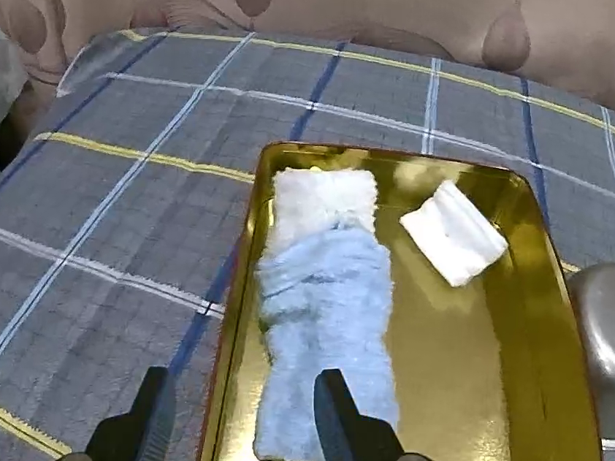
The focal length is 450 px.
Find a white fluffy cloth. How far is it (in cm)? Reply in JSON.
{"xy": [313, 201], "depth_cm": 23.7}
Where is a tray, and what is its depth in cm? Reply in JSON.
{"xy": [488, 356], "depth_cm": 21.9}
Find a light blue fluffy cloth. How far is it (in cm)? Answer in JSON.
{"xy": [325, 303], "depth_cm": 19.7}
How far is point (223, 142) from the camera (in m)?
0.343
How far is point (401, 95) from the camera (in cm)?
38.0
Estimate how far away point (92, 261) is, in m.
0.273
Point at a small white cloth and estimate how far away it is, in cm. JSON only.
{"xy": [455, 237], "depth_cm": 25.1}
